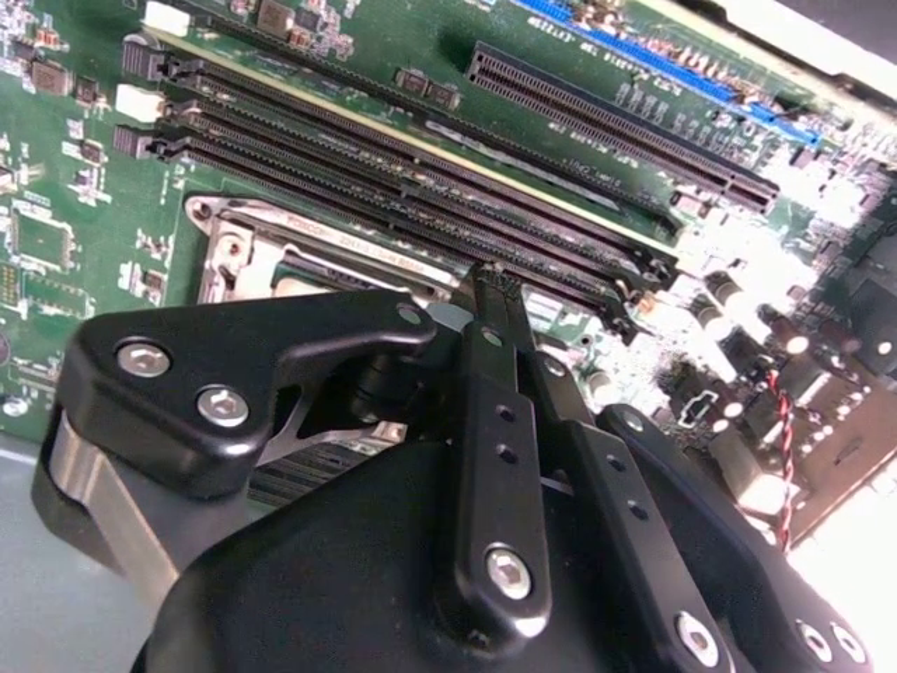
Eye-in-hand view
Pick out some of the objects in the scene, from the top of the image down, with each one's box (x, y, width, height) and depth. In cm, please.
- green motherboard: [0, 0, 897, 440]; 15.4 cm
- red black twisted cable: [768, 370, 27, 184]; 16.2 cm

